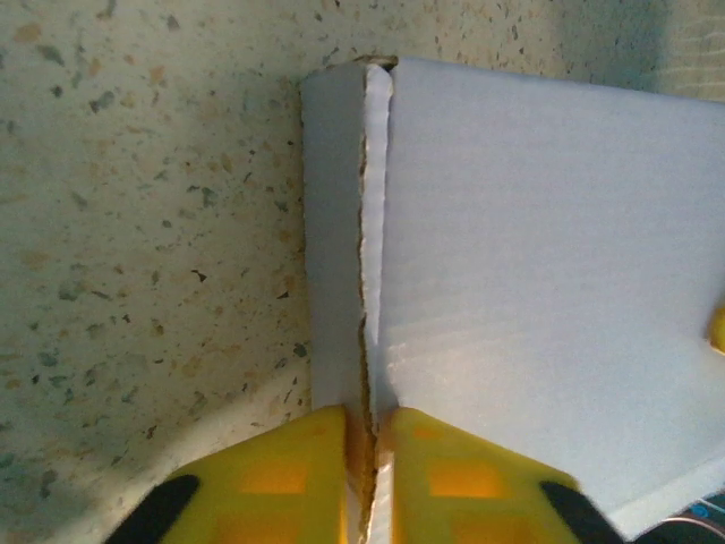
Along the direction of approach, how far does the box at (517, 231) lie ahead of the tips? (Unit: cm)
2.4
Where do I need to move, side to side and up and down, to be pointing at the box at (517, 231)? (Unit: cm) Use signs: + is left and up.
-3.3, 3.6
